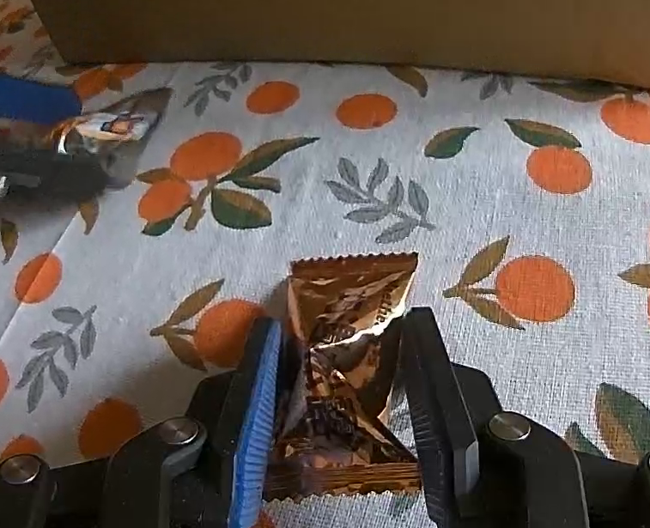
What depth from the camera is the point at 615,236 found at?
0.438 ft

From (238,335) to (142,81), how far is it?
0.14 meters

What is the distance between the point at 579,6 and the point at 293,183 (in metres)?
0.11

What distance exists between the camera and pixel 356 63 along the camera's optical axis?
0.642 feet

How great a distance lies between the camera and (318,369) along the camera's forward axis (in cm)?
11.1

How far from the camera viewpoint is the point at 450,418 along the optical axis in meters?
0.08

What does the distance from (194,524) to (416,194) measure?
11.4 centimetres

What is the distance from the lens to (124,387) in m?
0.14

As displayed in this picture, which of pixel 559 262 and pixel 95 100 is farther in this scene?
pixel 95 100

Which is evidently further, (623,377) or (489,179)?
(489,179)

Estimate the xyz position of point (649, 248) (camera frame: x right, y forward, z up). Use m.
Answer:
(0.091, 0.129, 0.002)

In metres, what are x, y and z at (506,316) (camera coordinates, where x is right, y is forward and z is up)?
(0.045, 0.128, -0.014)

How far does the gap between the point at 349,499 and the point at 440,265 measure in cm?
6.5

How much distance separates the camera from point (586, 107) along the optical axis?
163 millimetres

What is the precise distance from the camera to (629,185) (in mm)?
141

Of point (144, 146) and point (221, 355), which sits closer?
point (221, 355)

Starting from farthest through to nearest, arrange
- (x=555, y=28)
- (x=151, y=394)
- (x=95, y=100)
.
(x=95, y=100) → (x=555, y=28) → (x=151, y=394)

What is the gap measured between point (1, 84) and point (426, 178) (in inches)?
6.51

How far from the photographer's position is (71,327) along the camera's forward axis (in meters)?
0.15

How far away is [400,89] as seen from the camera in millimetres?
183

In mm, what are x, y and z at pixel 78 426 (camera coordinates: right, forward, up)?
(-67, 130, -46)

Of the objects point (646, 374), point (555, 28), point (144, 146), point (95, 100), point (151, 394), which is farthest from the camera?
point (95, 100)

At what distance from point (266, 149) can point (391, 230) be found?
0.06m
